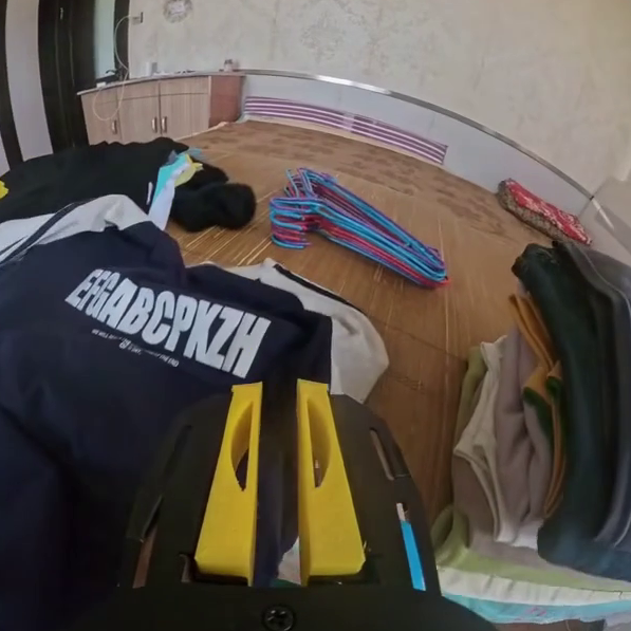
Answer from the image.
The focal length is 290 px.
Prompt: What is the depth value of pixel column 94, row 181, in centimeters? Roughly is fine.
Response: 56 centimeters.

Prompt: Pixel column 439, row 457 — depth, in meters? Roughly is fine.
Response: 0.36 meters.

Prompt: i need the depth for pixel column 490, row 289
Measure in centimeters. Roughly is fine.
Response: 77 centimeters.

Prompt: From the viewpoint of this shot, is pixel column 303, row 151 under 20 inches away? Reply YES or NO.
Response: NO.

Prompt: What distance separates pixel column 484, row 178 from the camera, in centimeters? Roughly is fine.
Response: 201 centimeters.

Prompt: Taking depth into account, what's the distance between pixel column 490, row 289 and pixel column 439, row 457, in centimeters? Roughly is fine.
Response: 59 centimeters.

